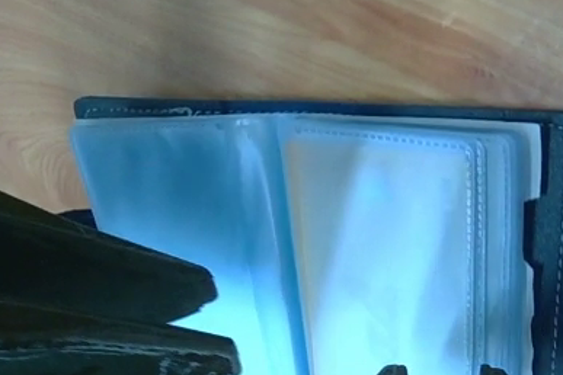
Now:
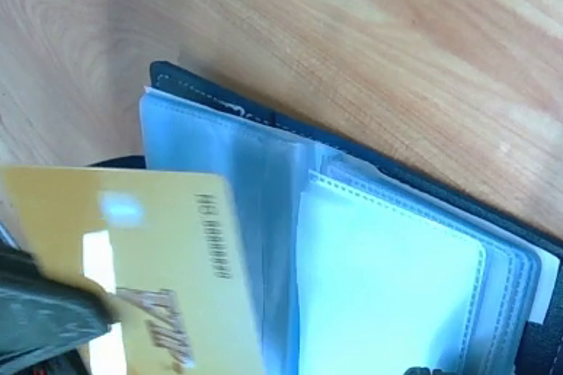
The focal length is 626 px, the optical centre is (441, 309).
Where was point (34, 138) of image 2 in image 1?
out of view
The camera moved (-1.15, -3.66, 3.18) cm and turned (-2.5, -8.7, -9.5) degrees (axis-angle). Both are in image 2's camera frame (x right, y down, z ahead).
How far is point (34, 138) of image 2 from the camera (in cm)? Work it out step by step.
Match in image 1: out of view, so can't triangulate
Depth ≈ 31.1 cm
